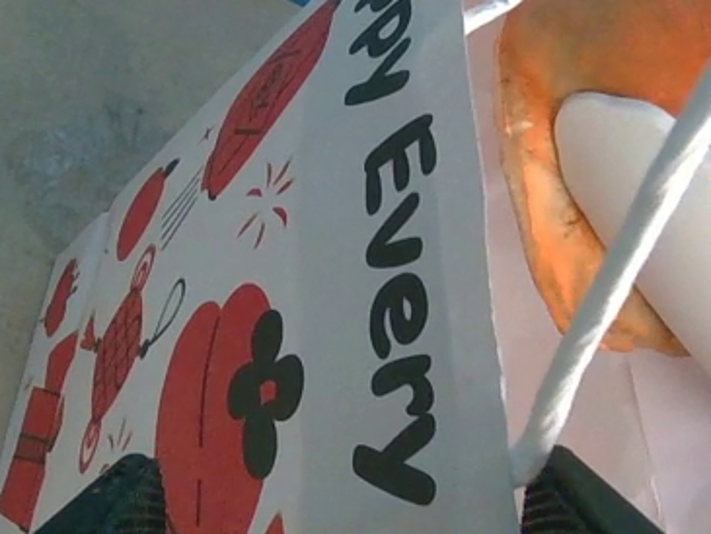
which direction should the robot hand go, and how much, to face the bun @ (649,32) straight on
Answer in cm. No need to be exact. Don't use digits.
Right: six centimetres; up: four centimetres
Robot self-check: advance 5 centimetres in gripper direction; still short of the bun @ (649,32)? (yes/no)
Yes
